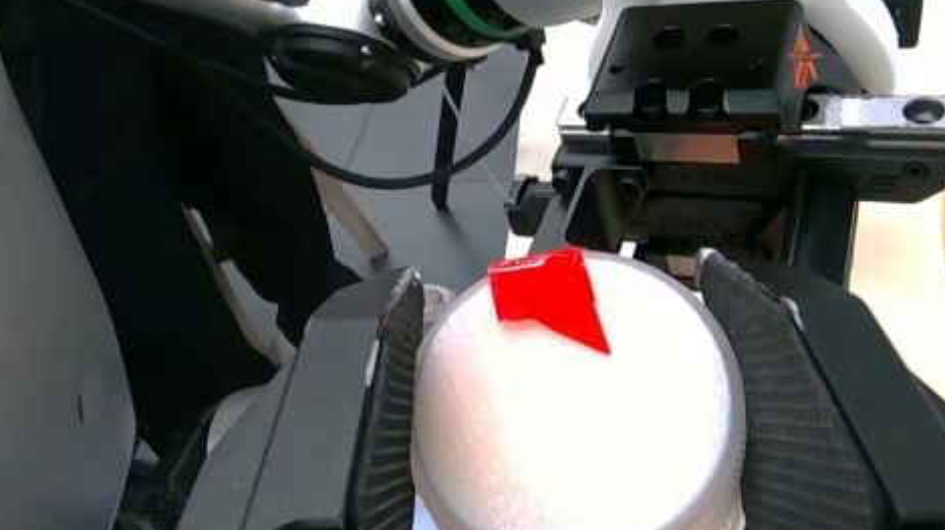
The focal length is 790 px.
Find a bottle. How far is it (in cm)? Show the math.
Pixel: (575, 466)
Opposite edges: (439, 527), (739, 475)
Size in pixels = sqrt((739 - 439)^2 + (527 - 475)^2) = 304 px
Real size ≈ 3.2 cm
Depth = focal length * real size / size in pixels = 790 * 3.2 / 304 = 8.3 cm
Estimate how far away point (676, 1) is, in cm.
15.3
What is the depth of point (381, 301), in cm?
9.2
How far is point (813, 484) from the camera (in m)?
0.070
